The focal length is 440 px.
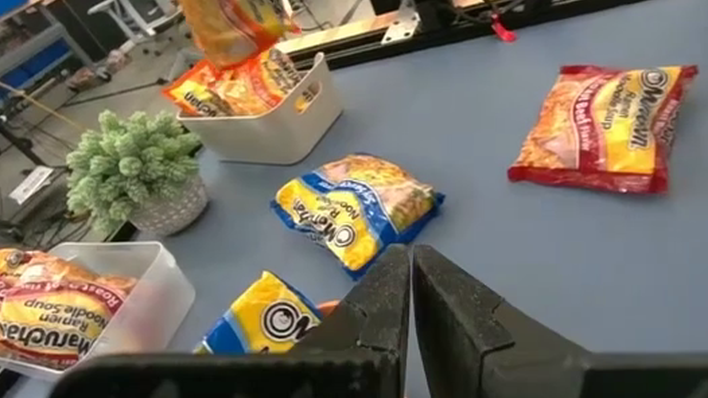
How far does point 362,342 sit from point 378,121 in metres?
0.491

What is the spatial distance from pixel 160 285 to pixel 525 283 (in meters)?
0.309

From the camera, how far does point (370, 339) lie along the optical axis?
6.2 cm

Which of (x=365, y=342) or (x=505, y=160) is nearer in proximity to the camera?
(x=365, y=342)

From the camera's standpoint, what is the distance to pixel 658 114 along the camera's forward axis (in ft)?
1.098

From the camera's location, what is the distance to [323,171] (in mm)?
441

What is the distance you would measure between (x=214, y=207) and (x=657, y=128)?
46.8 centimetres

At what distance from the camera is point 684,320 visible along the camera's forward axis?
0.249 meters

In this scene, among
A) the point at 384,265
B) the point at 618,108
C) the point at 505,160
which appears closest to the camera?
the point at 384,265

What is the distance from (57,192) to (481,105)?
336.2cm

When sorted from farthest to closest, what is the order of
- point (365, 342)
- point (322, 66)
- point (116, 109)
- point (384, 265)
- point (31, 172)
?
point (116, 109) > point (31, 172) > point (322, 66) > point (384, 265) > point (365, 342)

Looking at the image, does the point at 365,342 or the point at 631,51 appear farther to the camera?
the point at 631,51

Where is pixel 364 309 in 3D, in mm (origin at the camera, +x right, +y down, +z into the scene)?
(2, 18, 71)

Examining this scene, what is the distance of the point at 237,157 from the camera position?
59.1cm

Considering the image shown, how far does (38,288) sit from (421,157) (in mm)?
369

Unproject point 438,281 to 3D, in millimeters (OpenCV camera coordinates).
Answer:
(16, 16, 83)

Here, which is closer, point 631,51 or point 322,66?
point 631,51

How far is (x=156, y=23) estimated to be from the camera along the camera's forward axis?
11.384ft

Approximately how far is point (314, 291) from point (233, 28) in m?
0.283

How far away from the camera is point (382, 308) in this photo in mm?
72

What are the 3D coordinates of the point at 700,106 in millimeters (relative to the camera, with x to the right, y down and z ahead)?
(294, -78, 353)

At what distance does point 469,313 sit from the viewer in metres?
0.069

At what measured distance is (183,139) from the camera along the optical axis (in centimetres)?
51.2
